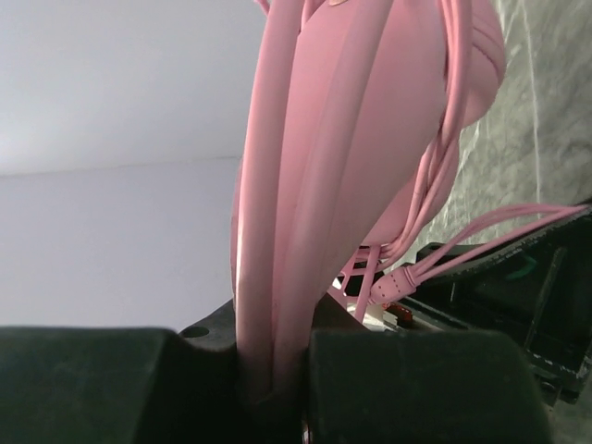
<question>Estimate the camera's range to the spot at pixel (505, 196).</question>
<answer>About 27.6 cm</answer>
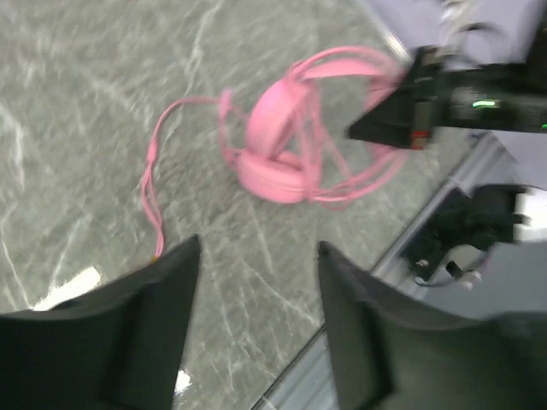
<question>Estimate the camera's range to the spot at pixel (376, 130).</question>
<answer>About 38.0 cm</answer>
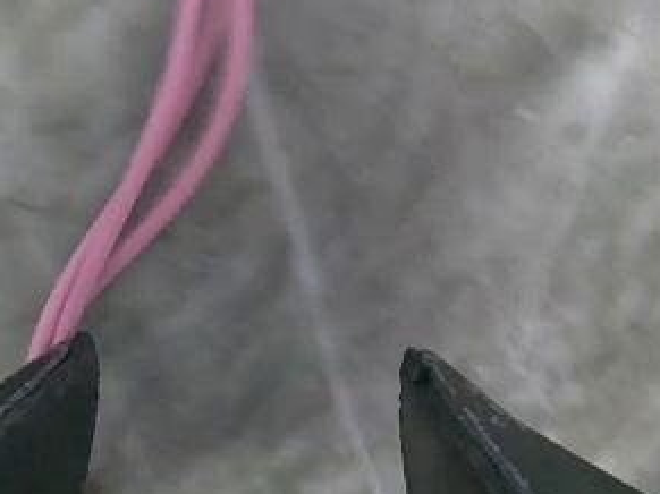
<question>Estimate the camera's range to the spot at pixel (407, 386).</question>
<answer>About 14.9 cm</answer>
